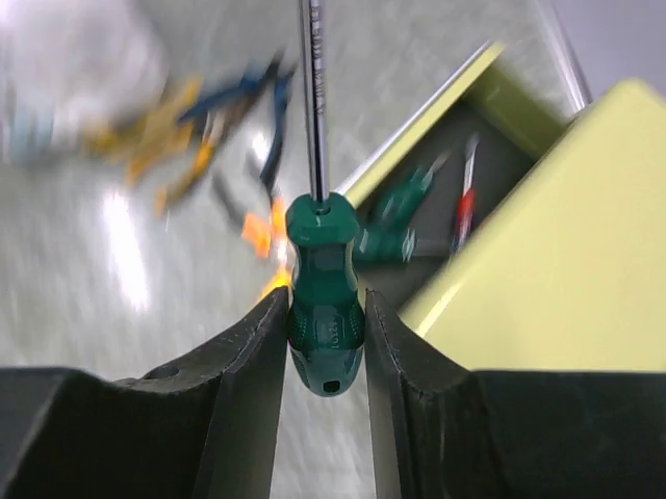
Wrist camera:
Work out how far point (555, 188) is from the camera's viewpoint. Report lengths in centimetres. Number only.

28.0

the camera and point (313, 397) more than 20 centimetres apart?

no

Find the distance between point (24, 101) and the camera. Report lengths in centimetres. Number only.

36.8

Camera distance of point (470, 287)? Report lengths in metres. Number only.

0.257

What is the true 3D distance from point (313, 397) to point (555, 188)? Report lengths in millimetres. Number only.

239

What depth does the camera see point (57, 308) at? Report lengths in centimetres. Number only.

38.5

